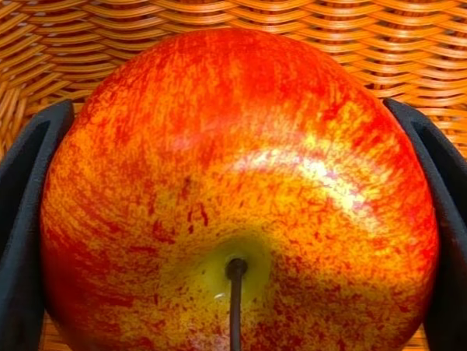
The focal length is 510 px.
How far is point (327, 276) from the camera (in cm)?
7.8
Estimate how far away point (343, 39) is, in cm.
17.7
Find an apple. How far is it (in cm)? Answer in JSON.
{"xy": [235, 157], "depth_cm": 7.4}
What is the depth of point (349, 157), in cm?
7.7
